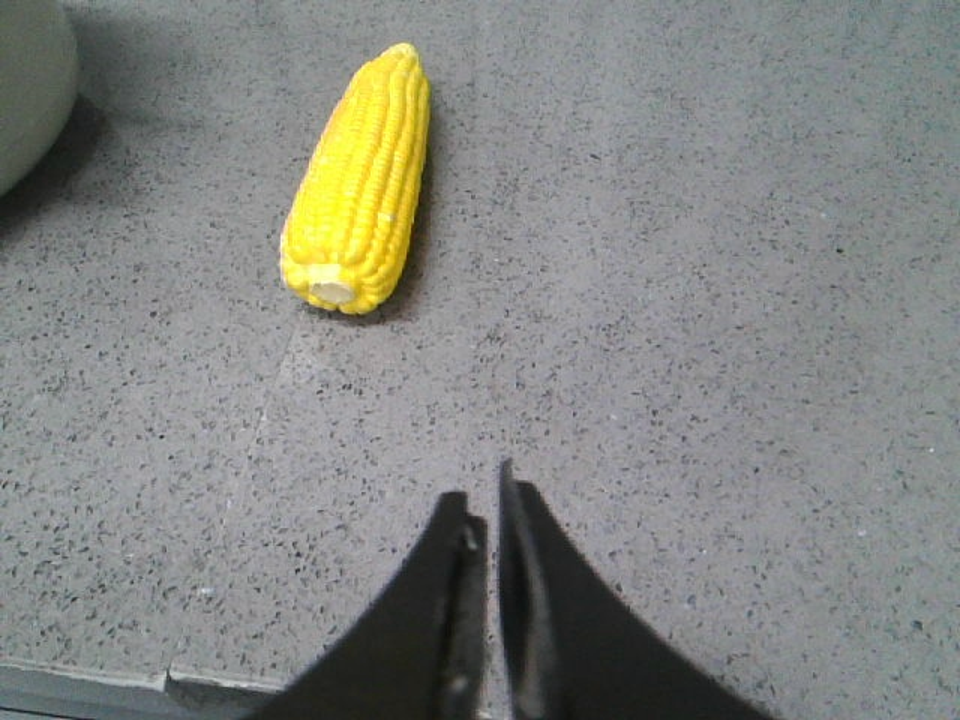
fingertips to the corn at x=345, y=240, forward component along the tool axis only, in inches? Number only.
7.4
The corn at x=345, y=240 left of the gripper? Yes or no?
Yes
